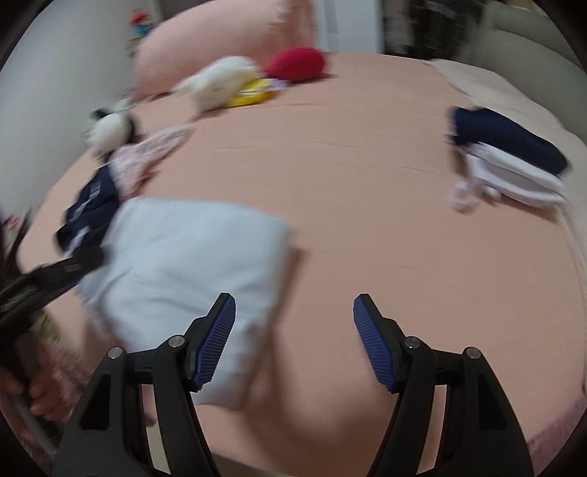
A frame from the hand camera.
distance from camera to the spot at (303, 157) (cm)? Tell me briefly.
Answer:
Around 30.5 centimeters.
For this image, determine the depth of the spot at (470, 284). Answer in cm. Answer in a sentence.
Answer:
I'd say 16.9 centimeters.
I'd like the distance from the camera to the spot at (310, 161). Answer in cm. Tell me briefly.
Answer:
Depth: 29.8 centimeters.
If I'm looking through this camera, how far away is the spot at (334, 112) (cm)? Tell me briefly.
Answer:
Looks like 38.6 centimeters.
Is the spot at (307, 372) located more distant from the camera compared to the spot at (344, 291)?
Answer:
no
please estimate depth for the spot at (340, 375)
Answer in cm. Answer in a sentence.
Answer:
It's roughly 14.9 centimeters from the lens.
